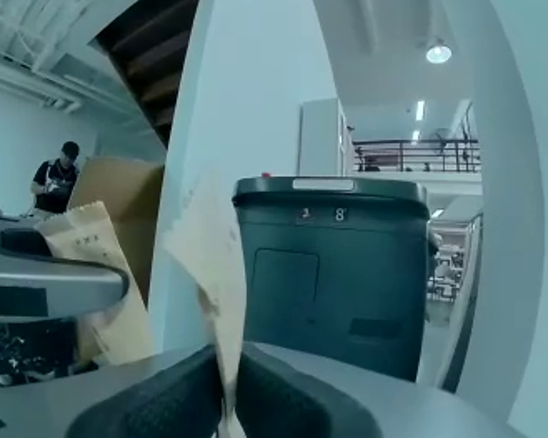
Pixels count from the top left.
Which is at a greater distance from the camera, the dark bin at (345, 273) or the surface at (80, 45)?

surface at (80, 45)

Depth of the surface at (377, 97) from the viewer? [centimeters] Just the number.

469.1

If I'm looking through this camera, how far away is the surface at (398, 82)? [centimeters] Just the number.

433.7

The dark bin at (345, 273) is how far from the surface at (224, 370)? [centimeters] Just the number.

50.7

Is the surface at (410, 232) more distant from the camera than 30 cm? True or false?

true

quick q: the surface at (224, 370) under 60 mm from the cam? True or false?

false

